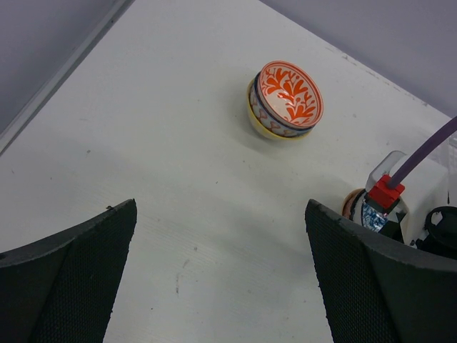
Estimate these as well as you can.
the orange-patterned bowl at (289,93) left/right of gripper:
right
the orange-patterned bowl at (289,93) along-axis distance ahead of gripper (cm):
32.6
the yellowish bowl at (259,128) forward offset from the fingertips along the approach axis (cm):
25.3
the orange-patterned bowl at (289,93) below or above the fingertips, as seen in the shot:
above
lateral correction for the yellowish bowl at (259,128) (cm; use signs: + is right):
5.0
